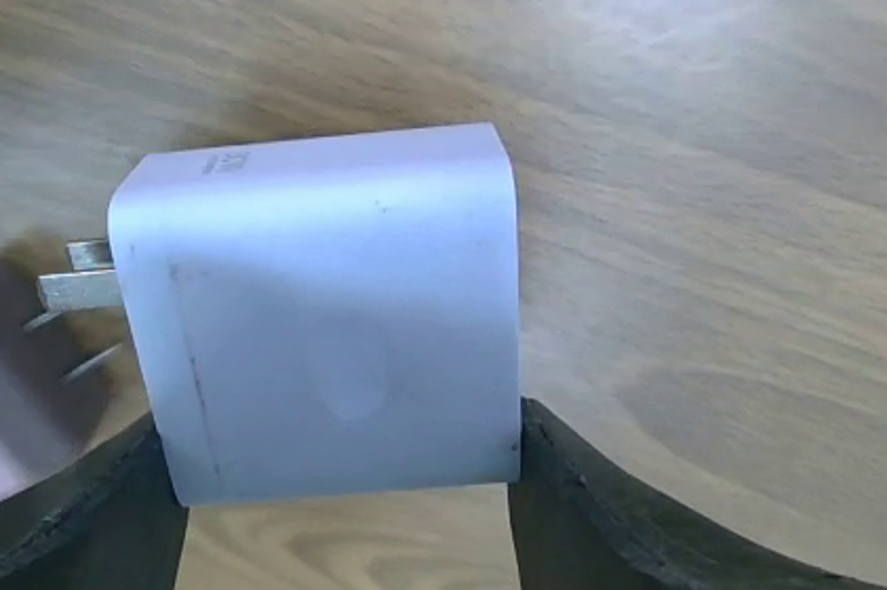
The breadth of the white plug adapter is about 56 millimeters.
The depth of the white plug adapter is 118 millimeters.
